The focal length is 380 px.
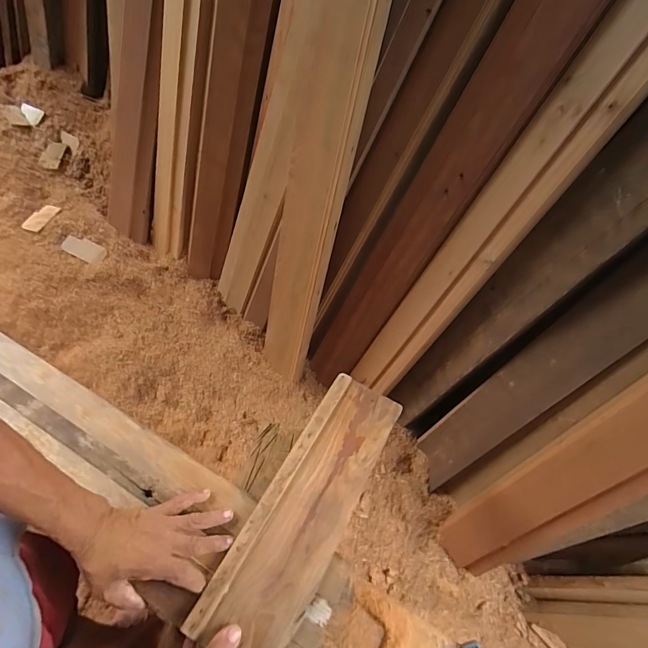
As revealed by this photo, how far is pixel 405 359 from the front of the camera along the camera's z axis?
85.6 centimetres

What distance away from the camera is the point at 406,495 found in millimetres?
925

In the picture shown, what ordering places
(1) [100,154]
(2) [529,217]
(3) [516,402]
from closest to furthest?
(2) [529,217], (3) [516,402], (1) [100,154]

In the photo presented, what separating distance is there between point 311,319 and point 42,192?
0.782 m

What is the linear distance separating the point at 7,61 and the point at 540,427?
1681 millimetres

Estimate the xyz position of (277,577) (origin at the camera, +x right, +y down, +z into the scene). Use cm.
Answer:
(-5.7, 31.3, 47.4)

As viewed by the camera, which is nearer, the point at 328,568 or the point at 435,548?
the point at 328,568

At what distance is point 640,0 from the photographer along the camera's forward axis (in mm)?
474

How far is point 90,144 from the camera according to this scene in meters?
1.087

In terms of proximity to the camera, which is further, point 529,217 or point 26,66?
point 26,66

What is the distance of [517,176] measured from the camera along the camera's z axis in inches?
23.97

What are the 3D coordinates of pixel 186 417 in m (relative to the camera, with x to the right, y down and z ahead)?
(-0.321, 0.219, 0.898)

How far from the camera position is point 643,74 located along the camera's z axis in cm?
48.0

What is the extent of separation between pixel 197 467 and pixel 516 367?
601 millimetres

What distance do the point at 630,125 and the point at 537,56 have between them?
0.166 meters

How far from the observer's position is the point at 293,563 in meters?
0.484

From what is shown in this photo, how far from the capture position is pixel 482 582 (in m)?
0.868

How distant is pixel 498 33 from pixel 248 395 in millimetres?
849

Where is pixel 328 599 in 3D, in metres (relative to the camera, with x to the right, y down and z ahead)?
(0.006, 0.338, 0.472)

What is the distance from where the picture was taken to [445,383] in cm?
84.6

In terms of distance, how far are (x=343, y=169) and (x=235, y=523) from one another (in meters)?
0.591

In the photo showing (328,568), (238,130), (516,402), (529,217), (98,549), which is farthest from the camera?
(238,130)
